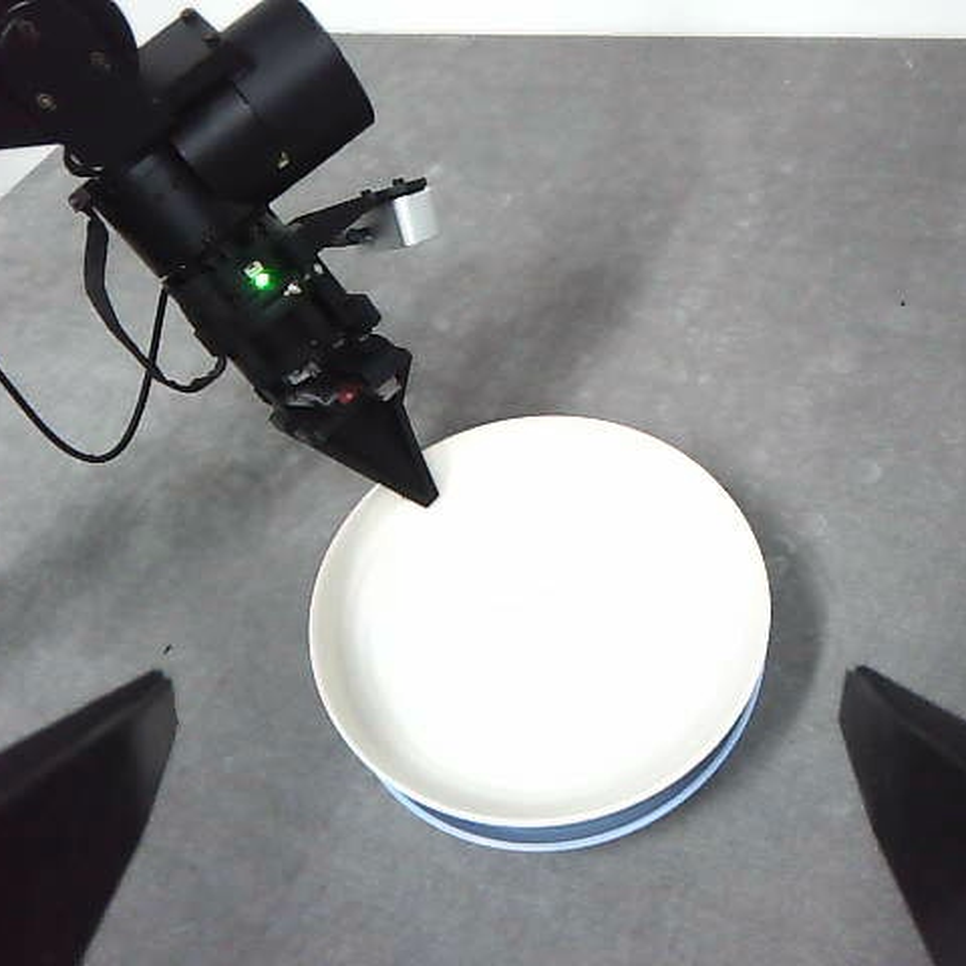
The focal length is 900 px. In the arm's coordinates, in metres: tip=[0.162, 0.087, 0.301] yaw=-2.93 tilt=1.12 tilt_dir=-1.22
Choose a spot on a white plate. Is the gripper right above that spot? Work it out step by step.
White plate: at (542, 626)
Where the gripper would land: below the picture
Offset right in the picture: about -0.051 m
Offset up in the picture: about 0.174 m
Picture right, in the arm's axes = (cos(yaw), sin(yaw)) = (cos(-2.93), sin(-2.93)) = (-0.978, -0.210)
Picture up, in the arm's axes = (-sin(yaw), cos(yaw)) = (0.210, -0.978)
Move = offset right * picture right + offset up * picture up = -0.051 * (-0.978, -0.210) + 0.174 * (0.210, -0.978) = (0.086, -0.159) m
New position = tip + move = (0.162, 0.087) + (0.086, -0.159) = (0.248, -0.072) m
Distance to move = sqrt(0.086^2 + (-0.159)^2) = 0.181 m
Lined up (within 0.02 m)? 0.181 >= 0.02, so no
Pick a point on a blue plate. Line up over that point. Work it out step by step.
Blue plate: at (532, 826)
Where the gripper would land: below the picture
Offset right in the picture: about -0.055 m
Offset up in the picture: about 0.077 m
Picture right, in the arm's axes = (cos(yaw), sin(yaw)) = (cos(-2.93), sin(-2.93)) = (-0.978, -0.210)
Picture up, in the arm's axes = (-sin(yaw), cos(yaw)) = (0.210, -0.978)
Move = offset right * picture right + offset up * picture up = -0.055 * (-0.978, -0.210) + 0.077 * (0.210, -0.978) = (0.070, -0.064) m
New position = tip + move = (0.162, 0.087) + (0.070, -0.064) = (0.232, 0.023) m
Distance to move = sqrt(0.070^2 + (-0.064)^2) = 0.095 m
Lined up to begin with (within 0.02 m)? 0.095 >= 0.02, so no
